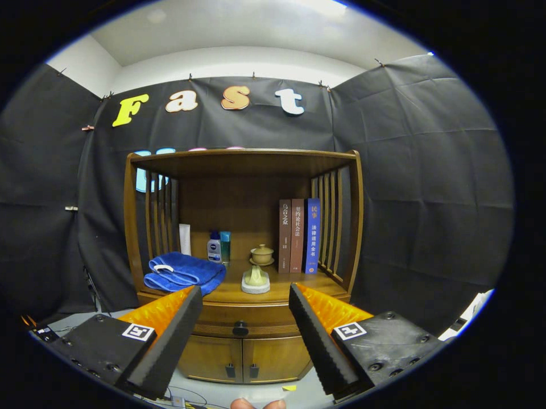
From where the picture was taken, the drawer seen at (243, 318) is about 35 centimetres away.
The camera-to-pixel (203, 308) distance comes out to 34 centimetres.
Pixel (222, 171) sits 58 centimetres from the camera.
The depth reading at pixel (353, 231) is 41 centimetres.
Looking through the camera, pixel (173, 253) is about 48 centimetres away.
